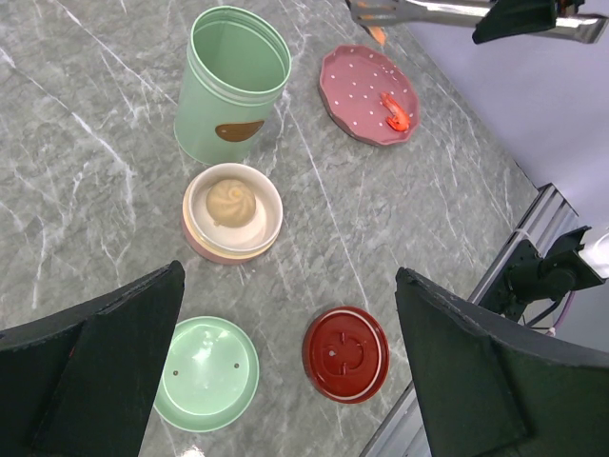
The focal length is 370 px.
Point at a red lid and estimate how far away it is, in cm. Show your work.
Location: (345, 347)
Edge pixels: (345, 307), (345, 403)
Span in pixels = 403 − 307 = 96 px
Actual span ≈ 11.6 cm
Depth = focal length × actual span ÷ span in pixels = 370 × 11.6 ÷ 96 = 44.7 cm
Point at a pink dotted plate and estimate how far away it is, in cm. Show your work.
Location: (356, 71)
Edge pixels: (329, 54), (407, 139)
Span in pixels = √((407 − 329)² + (139 − 54)²) = 115 px
Actual span ≈ 19.3 cm
Depth = focal length × actual span ÷ span in pixels = 370 × 19.3 ÷ 115 = 62.1 cm
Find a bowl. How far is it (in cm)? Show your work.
Location: (207, 385)
Edge pixels: (194, 432), (226, 321)
Span in pixels = √((226 − 194)² + (432 − 321)²) = 116 px
Actual span ≈ 11.2 cm
Depth = focal length × actual span ÷ span in pixels = 370 × 11.2 ÷ 116 = 35.7 cm
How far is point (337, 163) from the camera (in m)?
0.57
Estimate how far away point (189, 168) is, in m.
0.48
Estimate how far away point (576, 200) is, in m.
0.78
